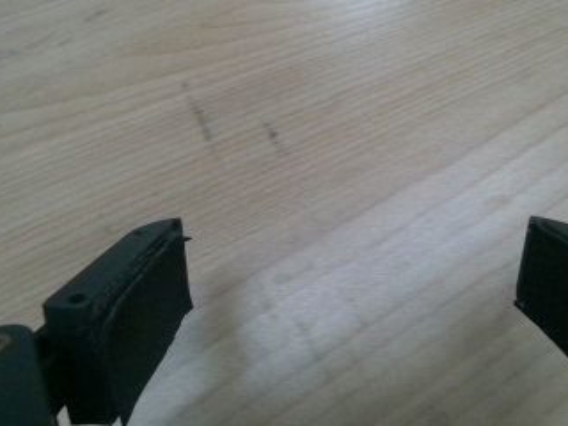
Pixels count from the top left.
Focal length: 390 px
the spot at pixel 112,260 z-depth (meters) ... 0.071
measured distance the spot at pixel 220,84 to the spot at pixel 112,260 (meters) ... 0.098
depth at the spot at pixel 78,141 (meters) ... 0.145
